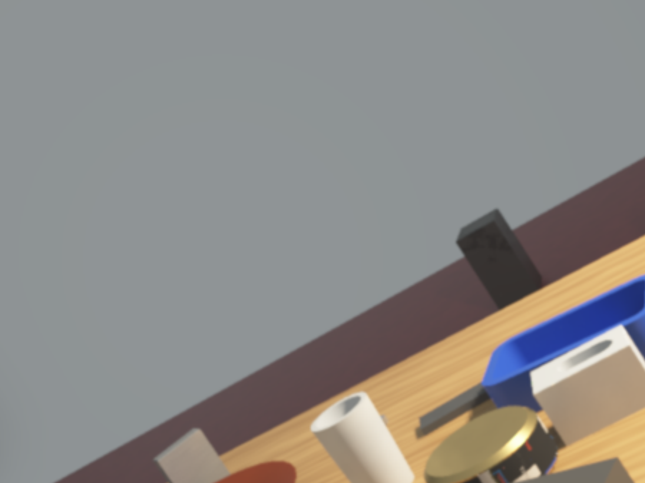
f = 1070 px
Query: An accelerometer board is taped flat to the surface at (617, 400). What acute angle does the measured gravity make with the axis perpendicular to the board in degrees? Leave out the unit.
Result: 90
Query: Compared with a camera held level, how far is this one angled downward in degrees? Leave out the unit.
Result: 7
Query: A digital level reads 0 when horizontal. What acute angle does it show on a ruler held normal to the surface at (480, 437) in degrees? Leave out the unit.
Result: 90
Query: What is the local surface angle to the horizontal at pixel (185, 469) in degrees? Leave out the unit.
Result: 90
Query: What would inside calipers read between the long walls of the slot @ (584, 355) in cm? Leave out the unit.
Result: 2.0
